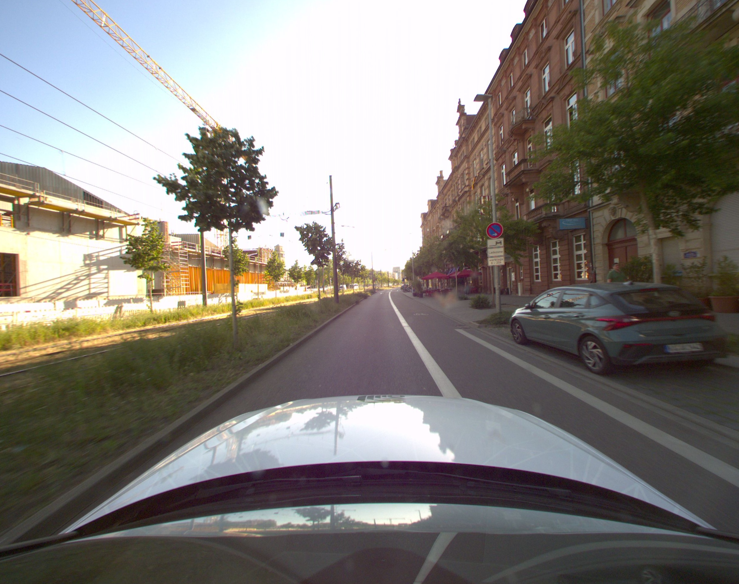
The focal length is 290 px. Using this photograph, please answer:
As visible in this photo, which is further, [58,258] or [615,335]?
[58,258]

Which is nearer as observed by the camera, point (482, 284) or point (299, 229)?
point (299, 229)

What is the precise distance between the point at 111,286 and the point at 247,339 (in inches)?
1406

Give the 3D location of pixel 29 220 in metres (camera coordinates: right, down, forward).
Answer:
(-29.77, -6.21, 26.22)

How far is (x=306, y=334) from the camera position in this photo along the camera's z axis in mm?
9286

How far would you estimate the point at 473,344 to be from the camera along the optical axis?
766cm

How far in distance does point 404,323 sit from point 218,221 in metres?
7.93

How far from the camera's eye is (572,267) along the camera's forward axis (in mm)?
16833

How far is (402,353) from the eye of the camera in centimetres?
675

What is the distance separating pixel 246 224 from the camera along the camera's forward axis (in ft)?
24.2

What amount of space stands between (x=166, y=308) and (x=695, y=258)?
87.6ft

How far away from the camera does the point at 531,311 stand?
6704 millimetres

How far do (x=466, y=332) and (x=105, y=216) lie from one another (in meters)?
40.7

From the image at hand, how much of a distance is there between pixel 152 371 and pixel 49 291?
114 ft

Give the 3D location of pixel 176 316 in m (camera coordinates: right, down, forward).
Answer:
(-10.86, 1.33, 16.74)

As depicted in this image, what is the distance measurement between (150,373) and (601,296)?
738cm

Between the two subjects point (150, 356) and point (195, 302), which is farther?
point (195, 302)

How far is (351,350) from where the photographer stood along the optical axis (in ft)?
23.7

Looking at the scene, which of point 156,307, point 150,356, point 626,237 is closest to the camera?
point 150,356

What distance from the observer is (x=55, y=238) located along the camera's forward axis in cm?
2813

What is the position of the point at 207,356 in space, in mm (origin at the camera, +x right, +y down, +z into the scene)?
(-3322, 1297, 6118)

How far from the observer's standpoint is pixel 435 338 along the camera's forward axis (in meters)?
8.67

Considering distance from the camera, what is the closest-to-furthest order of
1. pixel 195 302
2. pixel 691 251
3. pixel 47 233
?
pixel 691 251, pixel 195 302, pixel 47 233
